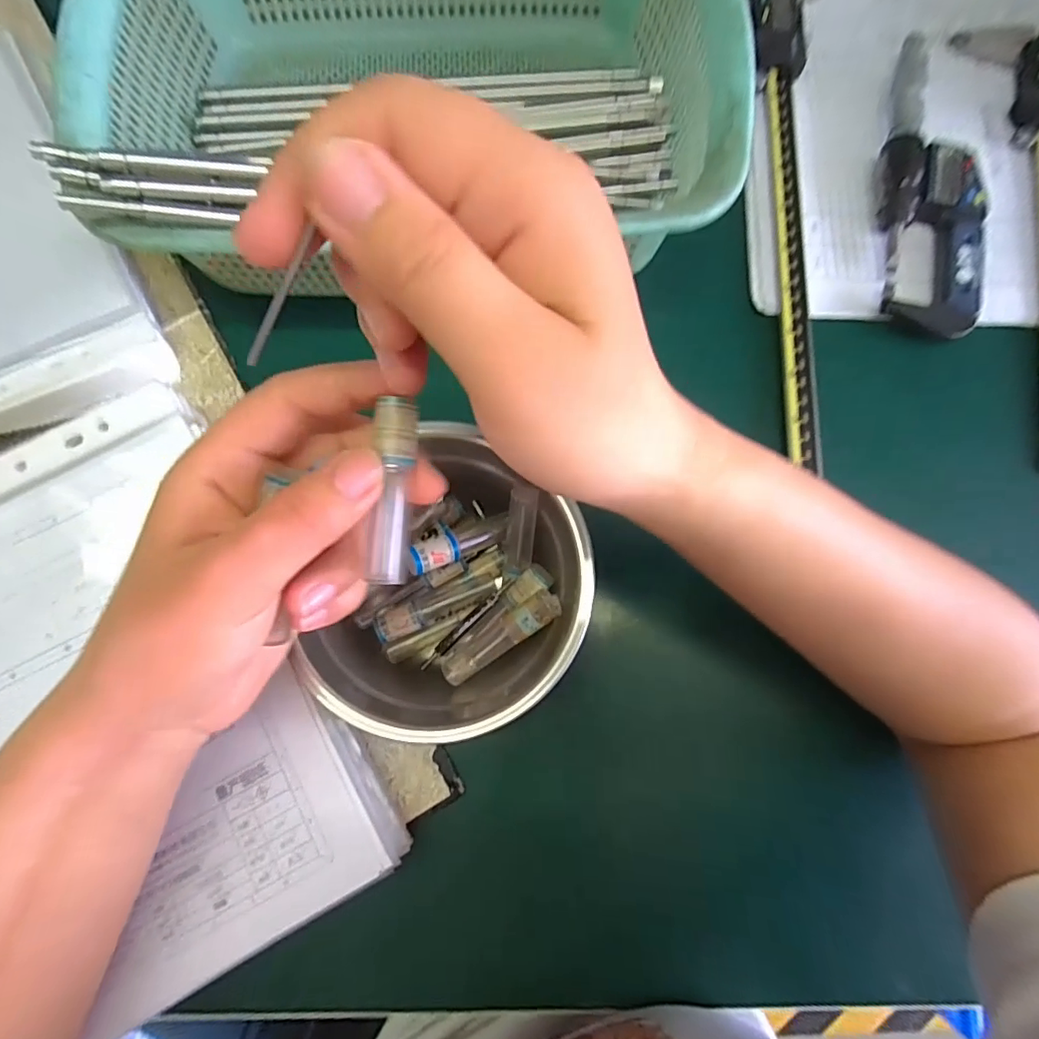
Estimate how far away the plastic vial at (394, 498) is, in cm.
16.8
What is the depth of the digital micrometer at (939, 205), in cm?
30.5
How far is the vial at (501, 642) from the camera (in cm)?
24.2
